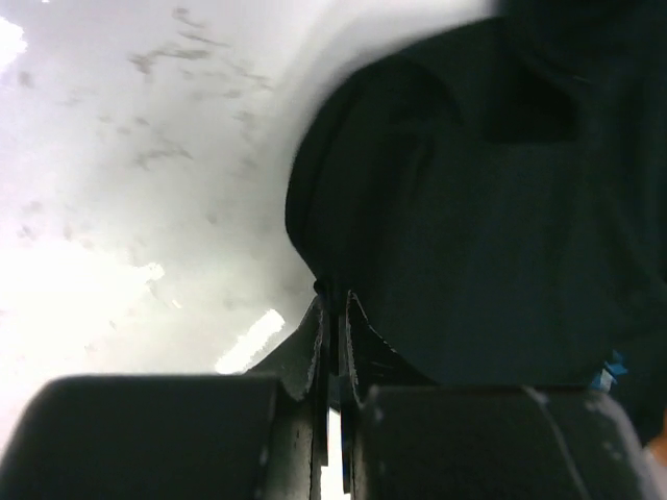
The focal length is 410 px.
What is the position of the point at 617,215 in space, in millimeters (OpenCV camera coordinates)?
(193, -26, 280)

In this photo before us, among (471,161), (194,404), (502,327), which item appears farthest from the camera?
(502,327)

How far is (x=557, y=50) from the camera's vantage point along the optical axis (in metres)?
0.20

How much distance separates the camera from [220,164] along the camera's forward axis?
0.15 m

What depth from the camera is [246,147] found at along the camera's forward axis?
0.492ft

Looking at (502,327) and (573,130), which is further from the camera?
(502,327)

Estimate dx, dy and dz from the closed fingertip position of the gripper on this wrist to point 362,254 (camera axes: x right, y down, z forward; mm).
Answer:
(13, -17, 48)

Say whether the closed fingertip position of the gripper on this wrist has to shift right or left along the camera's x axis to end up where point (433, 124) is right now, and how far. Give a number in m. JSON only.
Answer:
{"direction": "right", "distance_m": 0.045}

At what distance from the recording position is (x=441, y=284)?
230 mm

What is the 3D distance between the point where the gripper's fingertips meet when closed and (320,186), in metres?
0.05

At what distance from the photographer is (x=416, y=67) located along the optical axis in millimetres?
171

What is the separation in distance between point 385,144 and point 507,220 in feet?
0.32

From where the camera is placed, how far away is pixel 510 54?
0.625 feet

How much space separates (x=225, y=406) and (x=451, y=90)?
0.602 ft

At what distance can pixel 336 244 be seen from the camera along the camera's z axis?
0.19 m

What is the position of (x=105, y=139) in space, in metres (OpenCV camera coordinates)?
(-0.074, -0.036, 0.127)

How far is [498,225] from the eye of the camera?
232mm

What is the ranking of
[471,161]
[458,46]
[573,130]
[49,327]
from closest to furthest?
1. [49,327]
2. [458,46]
3. [471,161]
4. [573,130]

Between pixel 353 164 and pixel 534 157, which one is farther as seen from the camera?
pixel 534 157

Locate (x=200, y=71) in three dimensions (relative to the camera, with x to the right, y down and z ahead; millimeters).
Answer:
(-45, -59, 132)

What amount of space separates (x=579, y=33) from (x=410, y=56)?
105mm

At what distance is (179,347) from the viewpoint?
17.1cm

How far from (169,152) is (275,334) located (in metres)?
0.10

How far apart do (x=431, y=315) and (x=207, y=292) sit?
129 mm

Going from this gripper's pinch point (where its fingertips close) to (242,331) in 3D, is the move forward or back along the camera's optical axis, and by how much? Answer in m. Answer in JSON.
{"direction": "forward", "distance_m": 0.034}

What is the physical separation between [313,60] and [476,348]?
0.21 m
